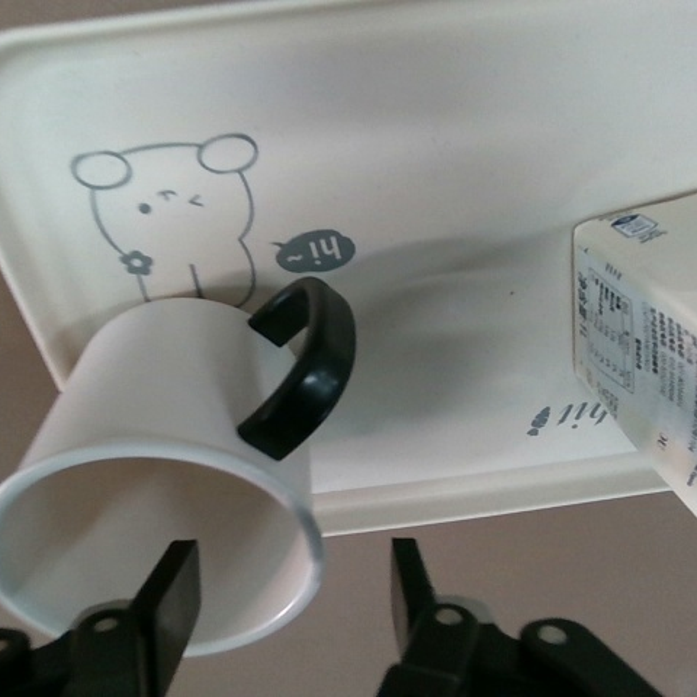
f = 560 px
Seen from the wrist camera, the white cup at (151,392) is offset from the fingertips by 3.8 centimetres to the left.
Seen from the wrist camera, the tray at (443,174) is offset from the fingertips by 4.8 centimetres to the right.
Going by the hand-eye camera, the hand must shift toward the white cup at (151,392) up.
In the tool frame, the milk at (690,378) is offset from the fingertips by 11.5 centimetres to the right, 5.6 centimetres up and 0.3 centimetres forward.
As shown by the wrist cam, the gripper reaches the tray at (443,174) in aim by moving up.
